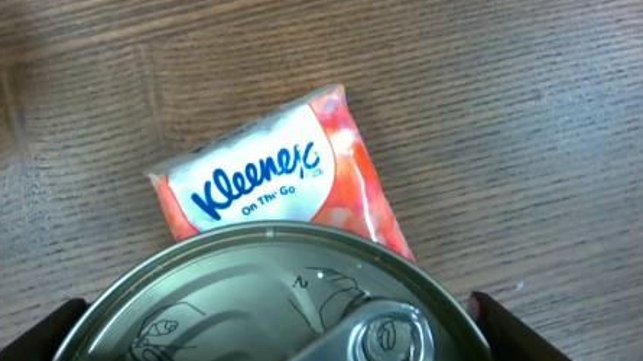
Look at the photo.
Which sits further from the lens, the spot at pixel (242, 109) or the spot at pixel (387, 288)? Answer: The spot at pixel (242, 109).
Work out how far the spot at pixel (467, 135) is from the camera's viewpoint. Roughly is fine. Answer: 15 centimeters.
Report the point-to-point distance between the spot at pixel (467, 135) and the spot at pixel (107, 38). Roughly is fine. Answer: 11 centimeters.
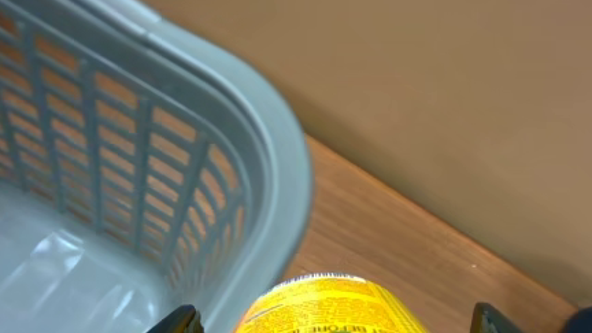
Which sits further from the lens, the spot at pixel (102, 26) or the spot at pixel (550, 170)? Answer: The spot at pixel (550, 170).
Work out how far the spot at pixel (489, 51) is from the camera's viewpoint. Roughly is fine. Answer: 38 centimeters.
Report the point-to-point distance between the spot at pixel (550, 170) and the spot at pixel (492, 239). Roughly is fine. Answer: 15 centimeters.
